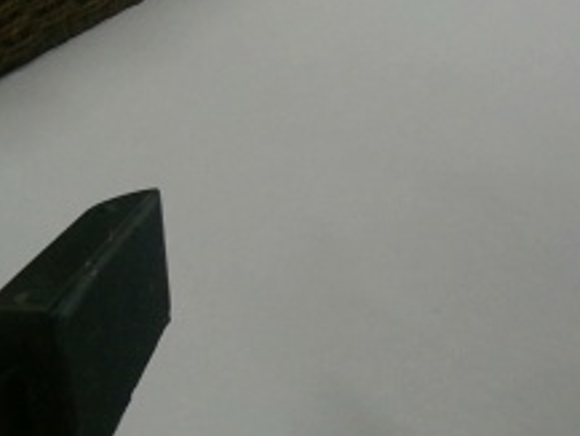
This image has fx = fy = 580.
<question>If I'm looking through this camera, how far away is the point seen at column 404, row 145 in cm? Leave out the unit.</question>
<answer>24.5</answer>
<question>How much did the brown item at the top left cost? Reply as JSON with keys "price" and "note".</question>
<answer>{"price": null, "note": "can't tell the price from a photo"}</answer>
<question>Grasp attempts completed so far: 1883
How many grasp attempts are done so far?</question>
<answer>1883 grasp attempts</answer>
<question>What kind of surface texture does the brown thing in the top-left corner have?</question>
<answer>Rough, woven-looking</answer>
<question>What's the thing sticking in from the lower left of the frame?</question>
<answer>Probably a dark gripper finger</answer>
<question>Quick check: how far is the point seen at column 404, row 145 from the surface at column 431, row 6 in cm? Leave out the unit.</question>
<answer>10.4</answer>
